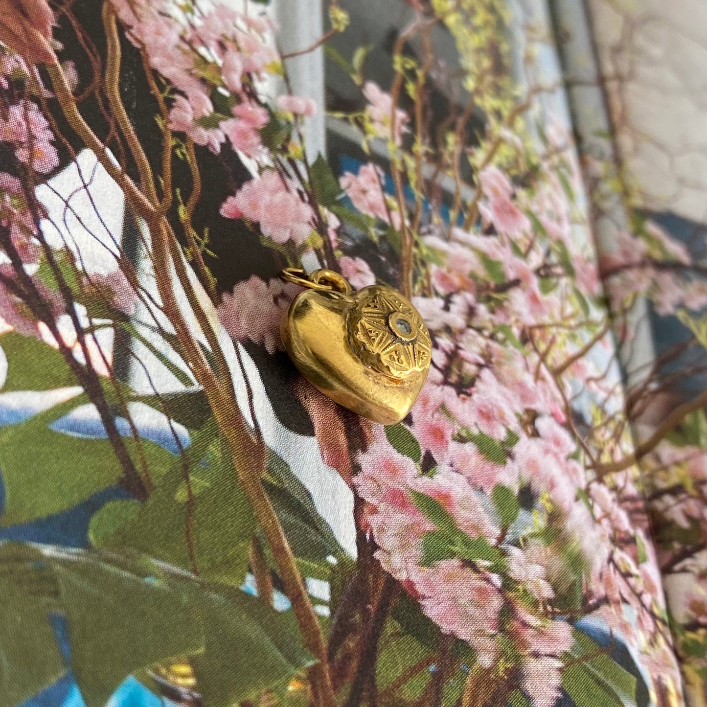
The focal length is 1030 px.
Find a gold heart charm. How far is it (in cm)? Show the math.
Position in the image: (357, 344)
Edge pixels: (283, 276), (416, 397)
Size in the image = sqrt((416 - 283)^2 + (397 - 276)^2) = 180 px
Real size ≈ 1.7 cm
Distance from the camera = focal length * real size / size in the image = 1030 * 1.7 / 180 = 9.7 cm
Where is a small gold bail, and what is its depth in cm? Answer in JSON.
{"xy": [317, 279], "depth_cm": 10.2}
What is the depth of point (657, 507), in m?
0.127
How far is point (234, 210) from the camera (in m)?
0.103
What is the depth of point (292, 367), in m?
0.098
